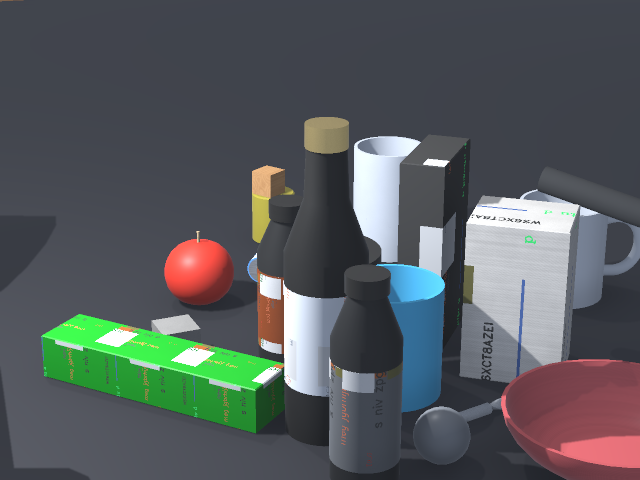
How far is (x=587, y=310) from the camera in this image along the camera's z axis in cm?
117.7

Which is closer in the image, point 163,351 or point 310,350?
point 310,350

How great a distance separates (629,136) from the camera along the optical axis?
168.9 cm

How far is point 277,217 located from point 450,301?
174 millimetres

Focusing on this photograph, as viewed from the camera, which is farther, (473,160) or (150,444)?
(473,160)

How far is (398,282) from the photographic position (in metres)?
1.041

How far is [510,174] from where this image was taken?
5.057 feet

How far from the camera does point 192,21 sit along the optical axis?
2.360 meters

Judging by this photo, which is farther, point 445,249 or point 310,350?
point 445,249

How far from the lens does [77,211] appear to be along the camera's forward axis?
1418 millimetres

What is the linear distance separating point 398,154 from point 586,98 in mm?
639

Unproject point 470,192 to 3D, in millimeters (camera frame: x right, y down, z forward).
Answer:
(168, -53, 1480)

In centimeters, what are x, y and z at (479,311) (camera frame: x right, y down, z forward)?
(12.4, 5.5, 103.0)

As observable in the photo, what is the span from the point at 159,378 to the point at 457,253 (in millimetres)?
276

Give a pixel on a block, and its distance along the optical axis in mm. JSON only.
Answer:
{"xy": [268, 181], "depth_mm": 1302}

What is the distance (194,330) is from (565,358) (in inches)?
11.70

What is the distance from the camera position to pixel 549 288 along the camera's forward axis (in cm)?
100.7

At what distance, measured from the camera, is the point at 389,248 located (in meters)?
1.278
